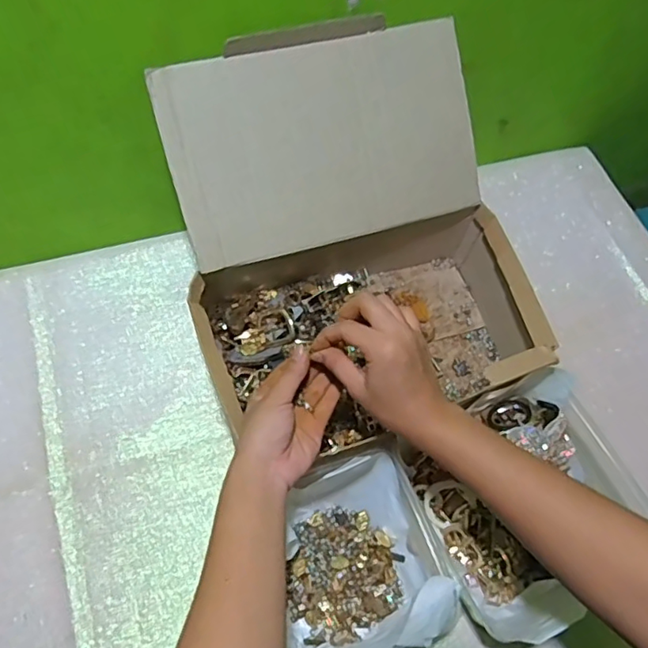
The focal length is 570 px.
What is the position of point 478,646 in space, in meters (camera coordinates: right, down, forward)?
(0.140, 0.294, 0.504)

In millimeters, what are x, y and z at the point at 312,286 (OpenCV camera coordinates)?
(-13, -43, 657)

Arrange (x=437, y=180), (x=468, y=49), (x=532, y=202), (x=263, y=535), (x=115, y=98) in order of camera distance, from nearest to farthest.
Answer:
(x=263, y=535), (x=115, y=98), (x=437, y=180), (x=468, y=49), (x=532, y=202)

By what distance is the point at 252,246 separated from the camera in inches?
22.57

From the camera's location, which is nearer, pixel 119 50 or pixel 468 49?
pixel 119 50

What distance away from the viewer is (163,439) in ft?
1.932

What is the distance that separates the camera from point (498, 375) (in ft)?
1.749

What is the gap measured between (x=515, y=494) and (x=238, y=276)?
0.356 metres

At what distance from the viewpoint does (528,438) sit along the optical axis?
0.562 meters

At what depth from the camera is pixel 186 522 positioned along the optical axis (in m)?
0.545

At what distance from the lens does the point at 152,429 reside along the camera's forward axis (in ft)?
1.948

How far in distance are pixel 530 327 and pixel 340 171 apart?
250mm

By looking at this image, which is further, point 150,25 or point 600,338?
point 600,338

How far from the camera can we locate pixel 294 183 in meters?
0.583

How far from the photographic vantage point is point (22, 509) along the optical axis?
0.543 meters

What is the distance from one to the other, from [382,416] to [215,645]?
18.9cm

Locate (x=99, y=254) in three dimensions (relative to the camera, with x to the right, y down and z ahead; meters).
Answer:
(-0.277, -0.085, 0.702)

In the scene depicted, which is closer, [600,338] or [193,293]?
[193,293]

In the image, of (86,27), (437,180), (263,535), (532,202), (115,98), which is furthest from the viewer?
(532,202)

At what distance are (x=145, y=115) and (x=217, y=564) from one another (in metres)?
0.412

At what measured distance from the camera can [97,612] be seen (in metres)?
0.501

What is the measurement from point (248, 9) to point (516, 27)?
12.65 inches

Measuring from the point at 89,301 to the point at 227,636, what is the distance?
0.454 meters
